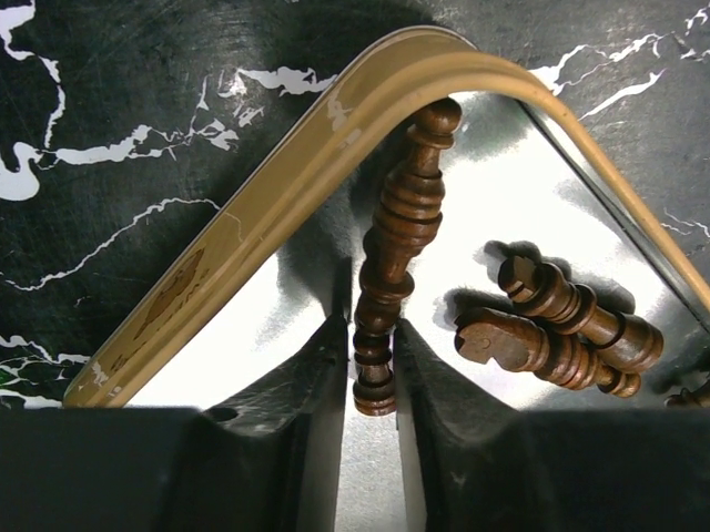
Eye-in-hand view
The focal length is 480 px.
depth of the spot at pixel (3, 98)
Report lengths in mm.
118mm
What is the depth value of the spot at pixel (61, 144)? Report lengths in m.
0.124m
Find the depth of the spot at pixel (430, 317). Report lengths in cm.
15.2cm
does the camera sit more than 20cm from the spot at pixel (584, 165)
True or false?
False
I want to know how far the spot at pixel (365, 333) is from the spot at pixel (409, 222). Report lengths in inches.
1.5in
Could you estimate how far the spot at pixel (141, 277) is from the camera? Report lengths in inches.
5.7in
